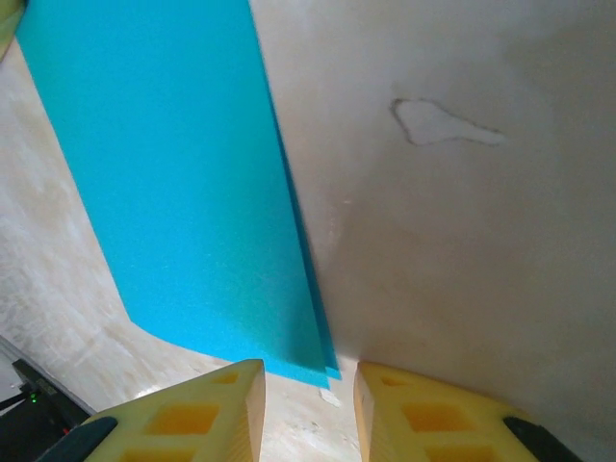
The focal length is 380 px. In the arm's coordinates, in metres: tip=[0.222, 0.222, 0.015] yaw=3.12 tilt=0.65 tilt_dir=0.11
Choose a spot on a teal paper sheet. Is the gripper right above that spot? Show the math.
Teal paper sheet: pixel (152, 89)
Spot straight below the gripper: (324, 363)
Gap right in the image ~ -0.051 m
Gap up in the image ~ 0.062 m
Image right, in the arm's axes = (cos(yaw), sin(yaw)) = (cos(3.12), sin(3.12)) = (-1.000, 0.022)
Image up, in the arm's axes = (-sin(yaw), cos(yaw)) = (-0.022, -1.000)
Move = gap right * image right + gap up * image up = -0.051 * (-1.000, 0.022) + 0.062 * (-0.022, -1.000) = (0.050, -0.063) m
New position = tip + move = (0.222, 0.222) + (0.050, -0.063) = (0.272, 0.159) m
Length of the move = sqrt(0.050**2 + (-0.063)**2) = 0.080 m
Lined up (within 0.02 m)? 0.080 >= 0.02, so no
